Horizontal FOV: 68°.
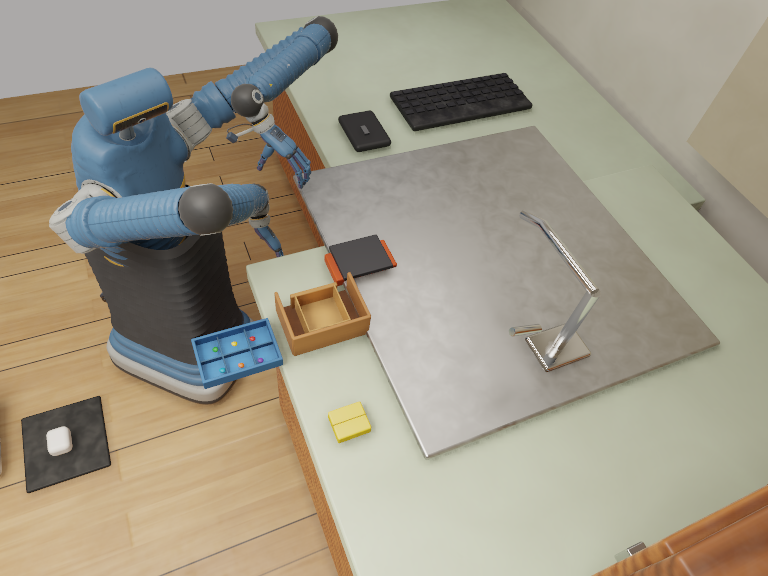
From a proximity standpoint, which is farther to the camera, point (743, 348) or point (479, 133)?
point (479, 133)

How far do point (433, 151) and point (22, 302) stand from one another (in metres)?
2.00

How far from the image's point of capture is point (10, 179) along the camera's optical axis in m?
3.09

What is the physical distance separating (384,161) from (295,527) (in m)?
1.41

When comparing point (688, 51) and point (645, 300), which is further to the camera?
point (688, 51)

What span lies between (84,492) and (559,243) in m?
1.95

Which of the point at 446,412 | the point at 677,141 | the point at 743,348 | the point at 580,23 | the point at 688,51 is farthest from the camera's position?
the point at 580,23

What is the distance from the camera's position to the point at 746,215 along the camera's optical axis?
7.391ft

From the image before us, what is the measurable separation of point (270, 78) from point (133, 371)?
4.735ft

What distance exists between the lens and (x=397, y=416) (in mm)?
1494

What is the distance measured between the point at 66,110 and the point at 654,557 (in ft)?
12.35

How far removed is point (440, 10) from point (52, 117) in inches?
92.30

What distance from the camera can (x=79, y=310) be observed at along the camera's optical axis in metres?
2.65

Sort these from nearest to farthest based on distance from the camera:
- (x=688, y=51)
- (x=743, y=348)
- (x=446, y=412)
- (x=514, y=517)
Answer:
(x=514, y=517) → (x=446, y=412) → (x=743, y=348) → (x=688, y=51)

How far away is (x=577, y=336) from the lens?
5.455 feet

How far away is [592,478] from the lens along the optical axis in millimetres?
1448

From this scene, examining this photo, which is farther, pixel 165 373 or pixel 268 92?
pixel 165 373

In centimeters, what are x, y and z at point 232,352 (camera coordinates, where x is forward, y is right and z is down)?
(153.1, -40.4, 17.2)

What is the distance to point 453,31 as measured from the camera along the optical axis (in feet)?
9.60

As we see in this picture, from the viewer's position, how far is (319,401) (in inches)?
58.95

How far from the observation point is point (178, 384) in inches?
92.09

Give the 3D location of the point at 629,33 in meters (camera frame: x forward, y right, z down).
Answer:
(2.541, 1.086, -1.126)

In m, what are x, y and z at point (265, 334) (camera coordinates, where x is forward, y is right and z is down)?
(1.592, -0.328, 0.129)
